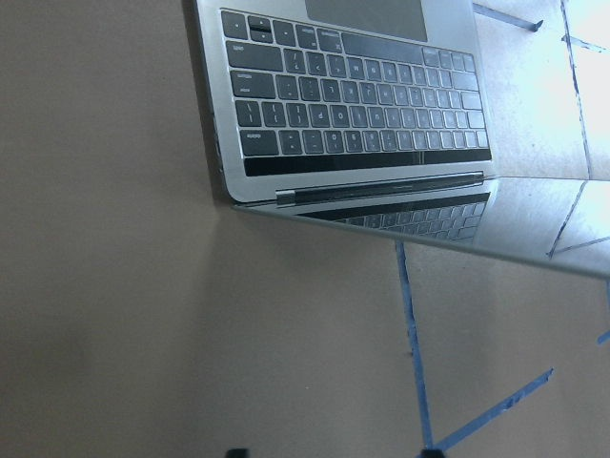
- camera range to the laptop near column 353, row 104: 13.0 in.
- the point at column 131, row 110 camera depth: 9.4 in.
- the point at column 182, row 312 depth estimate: 9.6 in.
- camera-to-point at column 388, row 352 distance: 13.2 in.
